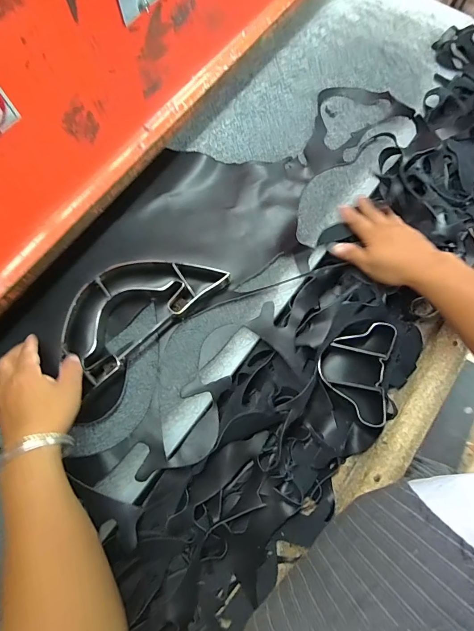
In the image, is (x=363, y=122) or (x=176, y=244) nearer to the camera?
(x=176, y=244)

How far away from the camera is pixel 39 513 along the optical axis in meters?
0.305

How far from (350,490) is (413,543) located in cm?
20.2

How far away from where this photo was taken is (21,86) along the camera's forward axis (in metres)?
0.321

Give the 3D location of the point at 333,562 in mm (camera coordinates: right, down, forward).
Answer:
(72, 185, 262)

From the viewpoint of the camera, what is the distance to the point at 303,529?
41.7cm

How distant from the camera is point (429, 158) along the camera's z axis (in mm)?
544

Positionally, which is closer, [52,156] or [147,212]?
[52,156]

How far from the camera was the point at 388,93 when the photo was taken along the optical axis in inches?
22.86

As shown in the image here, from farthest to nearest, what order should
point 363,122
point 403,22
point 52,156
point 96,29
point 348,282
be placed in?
1. point 403,22
2. point 363,122
3. point 348,282
4. point 52,156
5. point 96,29

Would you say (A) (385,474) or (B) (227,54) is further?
(B) (227,54)

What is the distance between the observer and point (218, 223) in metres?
0.525

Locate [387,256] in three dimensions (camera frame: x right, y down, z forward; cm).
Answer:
(19.7, -7.8, 45.9)

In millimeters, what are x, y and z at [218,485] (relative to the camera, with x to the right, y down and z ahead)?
(-23, 211, 433)

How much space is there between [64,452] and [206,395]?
0.170m

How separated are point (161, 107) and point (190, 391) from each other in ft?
1.282

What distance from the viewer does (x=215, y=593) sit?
15.46 inches

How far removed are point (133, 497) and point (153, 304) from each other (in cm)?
24.3

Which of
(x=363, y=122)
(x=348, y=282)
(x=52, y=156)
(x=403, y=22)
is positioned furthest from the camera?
(x=403, y=22)

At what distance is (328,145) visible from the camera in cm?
57.4

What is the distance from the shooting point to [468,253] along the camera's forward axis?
0.524 metres

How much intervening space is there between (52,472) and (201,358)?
0.204m

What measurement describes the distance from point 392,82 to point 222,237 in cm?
42.2
